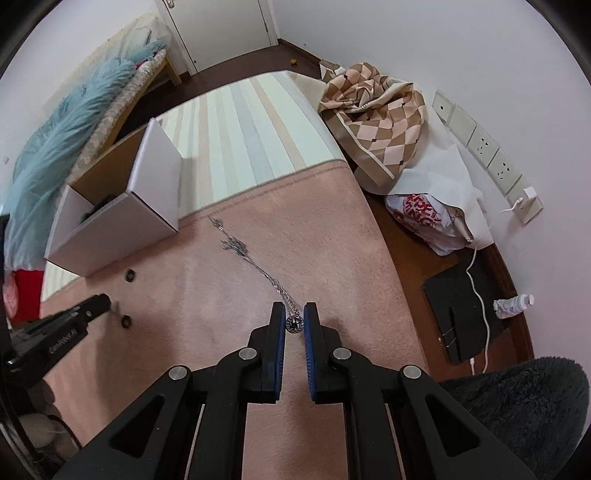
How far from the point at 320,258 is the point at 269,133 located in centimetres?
16.4

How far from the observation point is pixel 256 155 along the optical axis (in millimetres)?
224

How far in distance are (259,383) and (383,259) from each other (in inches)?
5.02

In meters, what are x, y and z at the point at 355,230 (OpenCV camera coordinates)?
(0.048, -0.015, 0.171)

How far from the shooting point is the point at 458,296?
0.49 m

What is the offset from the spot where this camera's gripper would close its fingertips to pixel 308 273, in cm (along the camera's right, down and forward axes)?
(1.0, -2.1, 3.4)

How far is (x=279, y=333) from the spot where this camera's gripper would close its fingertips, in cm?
4.2

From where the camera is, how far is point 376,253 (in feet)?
0.53

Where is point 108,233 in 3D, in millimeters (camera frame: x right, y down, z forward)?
(-175, -17, 162)

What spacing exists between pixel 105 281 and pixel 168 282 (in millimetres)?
109

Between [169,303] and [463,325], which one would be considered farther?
[463,325]

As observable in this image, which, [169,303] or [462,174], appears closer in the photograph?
[169,303]

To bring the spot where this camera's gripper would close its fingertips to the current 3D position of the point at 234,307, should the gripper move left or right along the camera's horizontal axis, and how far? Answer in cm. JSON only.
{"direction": "left", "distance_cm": 4.5}

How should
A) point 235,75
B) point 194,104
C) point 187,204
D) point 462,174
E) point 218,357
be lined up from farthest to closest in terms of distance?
1. point 235,75
2. point 462,174
3. point 194,104
4. point 187,204
5. point 218,357

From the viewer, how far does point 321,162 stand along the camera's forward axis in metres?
0.20

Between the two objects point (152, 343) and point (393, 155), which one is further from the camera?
point (393, 155)

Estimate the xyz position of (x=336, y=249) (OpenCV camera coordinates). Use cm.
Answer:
(3.2, -0.1, 16.7)

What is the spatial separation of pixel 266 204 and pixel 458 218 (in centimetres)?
45.8

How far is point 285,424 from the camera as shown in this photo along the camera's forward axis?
12.2 cm

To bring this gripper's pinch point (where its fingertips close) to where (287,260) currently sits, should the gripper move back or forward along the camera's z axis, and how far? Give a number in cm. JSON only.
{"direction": "forward", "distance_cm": 4.1}

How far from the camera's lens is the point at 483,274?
49.3 centimetres

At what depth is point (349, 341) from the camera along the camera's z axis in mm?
140

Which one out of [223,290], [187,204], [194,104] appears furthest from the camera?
[194,104]

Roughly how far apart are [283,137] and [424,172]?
0.44 metres

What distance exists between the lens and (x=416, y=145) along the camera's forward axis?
51.1 cm

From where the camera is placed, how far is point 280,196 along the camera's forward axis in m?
0.20
